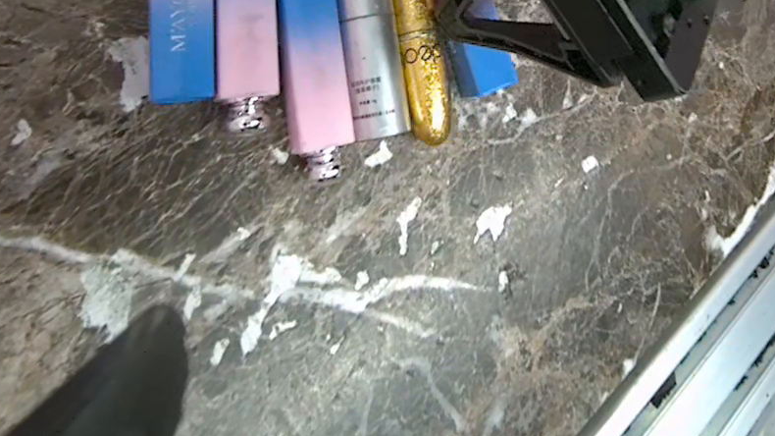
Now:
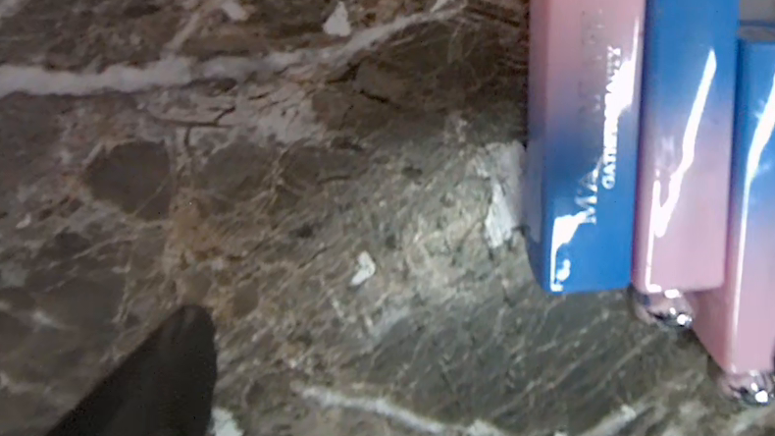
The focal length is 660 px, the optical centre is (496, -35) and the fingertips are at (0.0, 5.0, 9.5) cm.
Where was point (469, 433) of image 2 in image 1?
[113, 260]
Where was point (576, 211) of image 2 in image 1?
[172, 44]
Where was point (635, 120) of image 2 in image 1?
out of view
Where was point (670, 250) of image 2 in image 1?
[239, 67]
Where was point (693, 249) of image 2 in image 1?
[256, 66]
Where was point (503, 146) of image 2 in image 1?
[131, 39]
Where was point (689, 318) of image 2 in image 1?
[280, 150]
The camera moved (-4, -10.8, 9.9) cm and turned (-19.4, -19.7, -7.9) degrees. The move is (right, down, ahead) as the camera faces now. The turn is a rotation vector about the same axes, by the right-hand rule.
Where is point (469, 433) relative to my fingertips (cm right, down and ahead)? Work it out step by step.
Same point in image 1: (113, 260)
Lens distortion: small
With the camera's turn undone = (113, 260) rotated by (19.4, 19.7, 7.9) degrees = (376, -31)
Shift in y = -31 − 433 = -464 px
Pixels from centre = -31 − (-35) = 4 px
Depth = (focal length × move down − pixels from centre × move ahead) / shift = (660 × (-10.8) − 4 × 9.9) / (-464) = (-7128 − 39.6) / (-464) = -7167.6 / (-464) = 15.4 cm
Right of the camera ≈ -0.6 cm
Down from the camera ≈ 10.2 cm
From the fingertips = (right, down, depth) − fingertips = (-0.6, 10.2, 15.4) − (0.0, 5.0, 9.5) = (-0.6, 5.2, 5.9) cm
If I closed now, would that point be between the fingertips? no
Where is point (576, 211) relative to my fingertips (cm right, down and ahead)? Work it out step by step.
Same point in image 1: (172, 44)
Lens distortion: small
With the camera's turn undone = (172, 44) rotated by (19.4, 19.7, 7.9) degrees = (426, -208)
Shift in y = -208 − 211 = -419 px
Pixels from centre = -208 − (-35) = -173 px
Depth = (focal length × move down − pixels from centre × move ahead) / shift = (660 × (-10.8) − (-173) × 9.9) / (-419) = (-7128 − (-1712.7)) / (-419) = -5415.3 / (-419) = 12.9 cm
Right of the camera ≈ 1.6 cm
Down from the camera ≈ 4.5 cm
From the fingertips = (right, down, depth) − fingertips = (1.6, 4.5, 12.9) − (0.0, 5.0, 9.5) = (1.6, -0.5, 3.4) cm
If I closed now, would that point be between the fingertips? no
